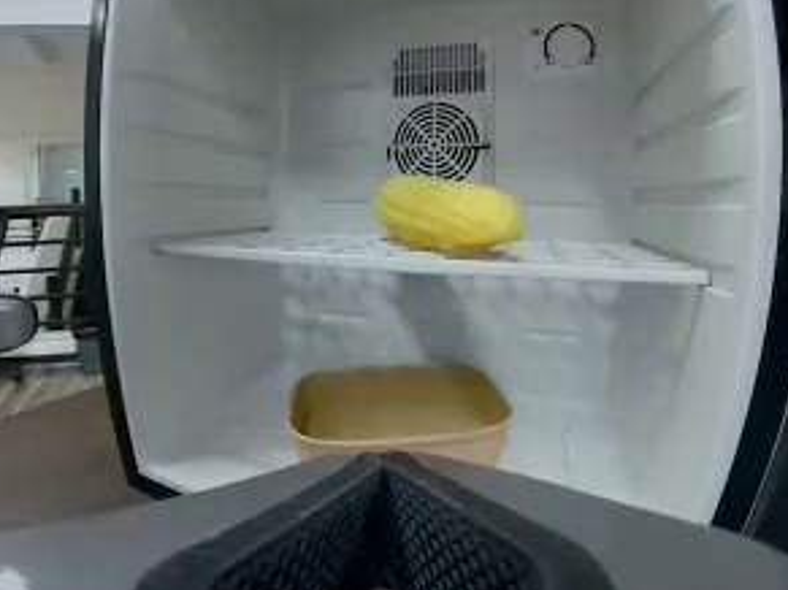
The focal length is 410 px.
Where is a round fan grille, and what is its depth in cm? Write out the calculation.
Location: (440, 139)
Edges: (393, 135), (487, 145)
Size in the image = √((487 − 393)² + (145 − 135)²) = 95 px
Real size ≈ 9.3 cm
Depth = focal length × real size / size in the image = 410 × 9.3 / 95 = 40.1 cm
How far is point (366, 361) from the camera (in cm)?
43.6
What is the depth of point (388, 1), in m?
0.37
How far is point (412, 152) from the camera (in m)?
0.40
